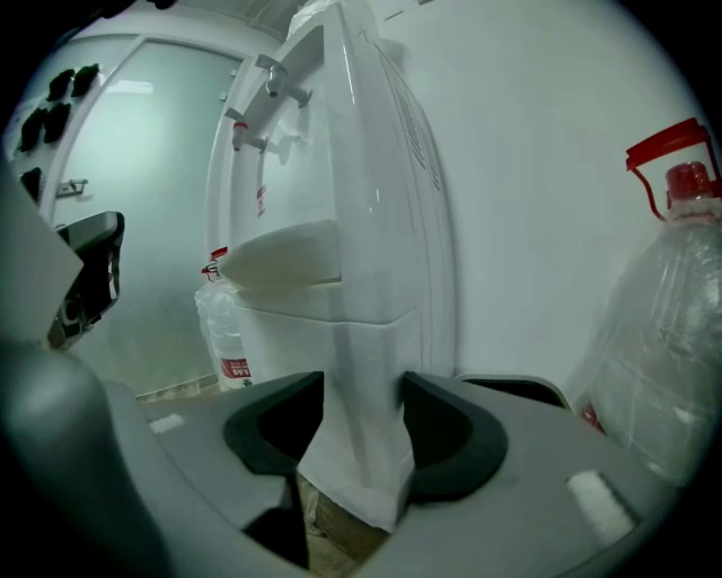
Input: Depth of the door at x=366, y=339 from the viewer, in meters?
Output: 0.093m.
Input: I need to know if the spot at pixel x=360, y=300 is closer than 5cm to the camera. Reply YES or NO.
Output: NO.
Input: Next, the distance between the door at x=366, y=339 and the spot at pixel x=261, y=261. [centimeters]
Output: 9.1cm.
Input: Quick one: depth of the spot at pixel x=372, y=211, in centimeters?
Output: 8.7cm.
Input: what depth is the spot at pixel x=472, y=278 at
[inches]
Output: 11.2in.
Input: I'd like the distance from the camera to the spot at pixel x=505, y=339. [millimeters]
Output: 256mm.
